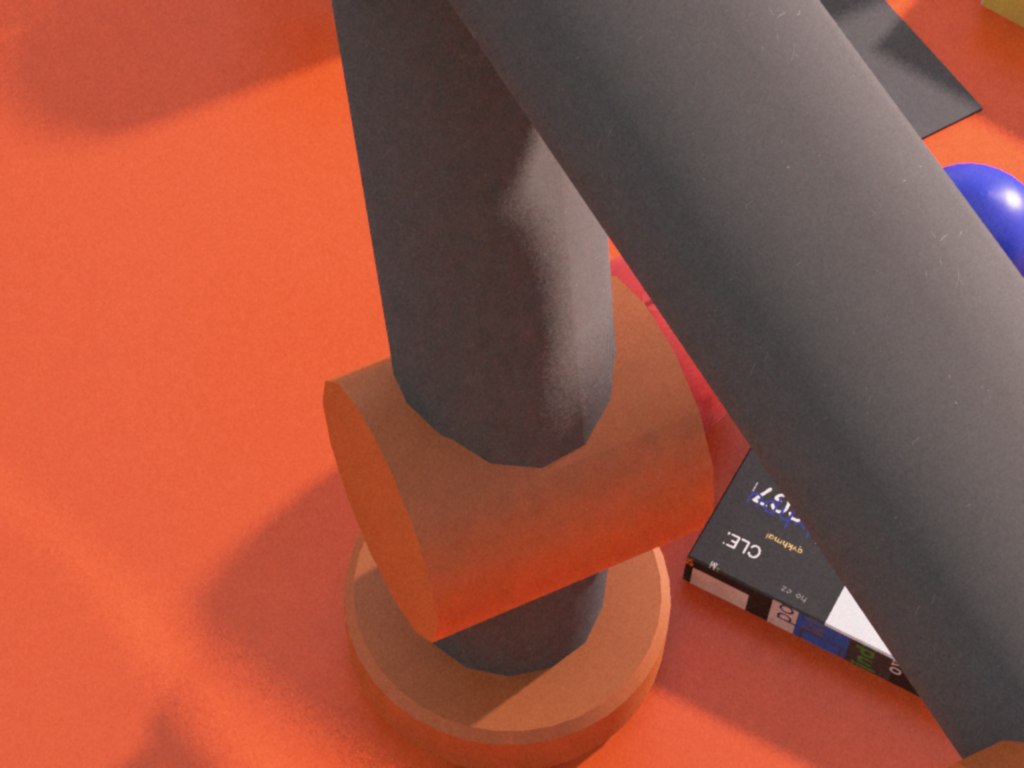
The estimated depth of the spot at 743,332 from the camera is 52.3cm.
Between the spot at 730,521 and the spot at 622,460, the object deeper in the scene is the spot at 730,521.
The distance between the lens and the spot at 942,746 is 90.1cm.
